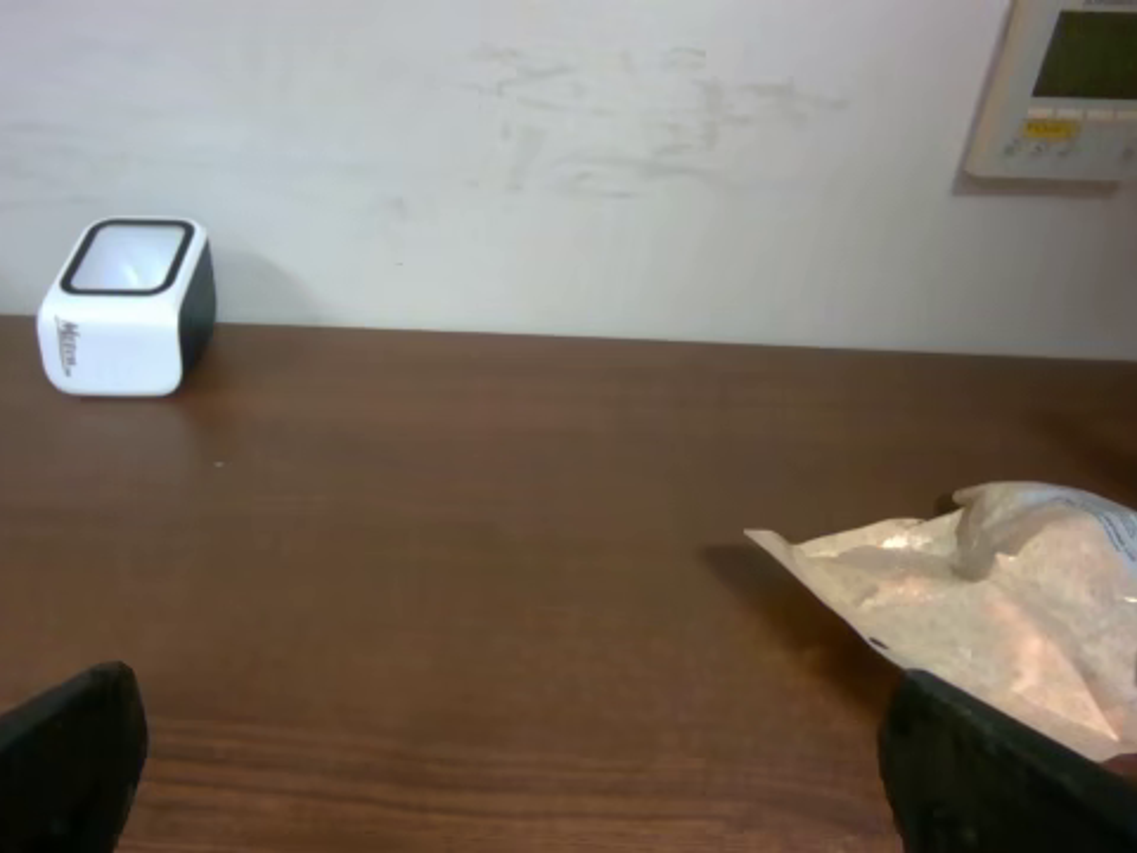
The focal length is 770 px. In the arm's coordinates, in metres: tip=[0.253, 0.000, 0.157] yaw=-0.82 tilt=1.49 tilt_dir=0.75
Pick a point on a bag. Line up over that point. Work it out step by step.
Bag: pixel (1041, 591)
Spot straight below the gripper: below the picture
Error right in the picture ≈ 0.236 m
Error up in the picture ≈ 0.190 m
Picture right, in the arm's axes = (cos(yaw), sin(yaw)) = (cos(-0.82), sin(-0.82)) = (0.682, -0.731)
Picture up, in the arm's axes = (-sin(yaw), cos(yaw)) = (0.731, 0.682)
Move = error right · picture right + error up · picture up = 0.236 · (0.682, -0.731) + 0.190 · (0.731, 0.682) = (0.300, -0.043) m
Goal = tip + move = (0.253, 0.000) + (0.300, -0.043) = (0.553, -0.043) m
Distance to move = √(0.300² + (-0.043)²) = 0.303 m
Lined up to begin with (within 0.02 m)? 0.303 ≥ 0.02, so no
